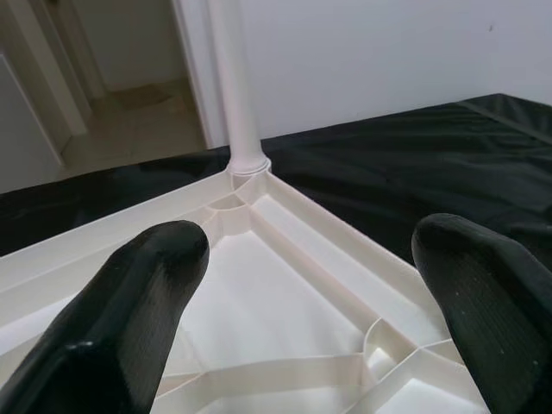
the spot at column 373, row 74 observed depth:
546 millimeters
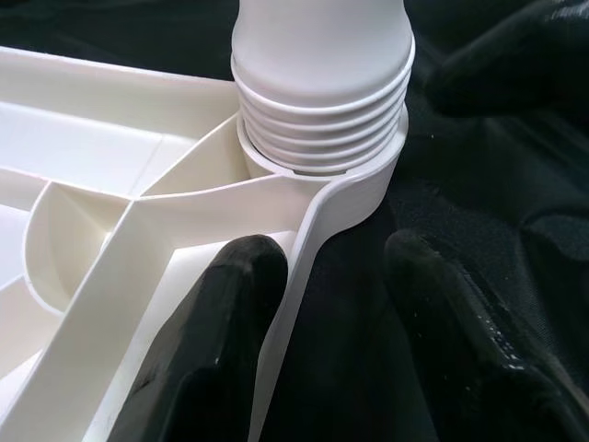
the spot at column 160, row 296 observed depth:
134 millimeters
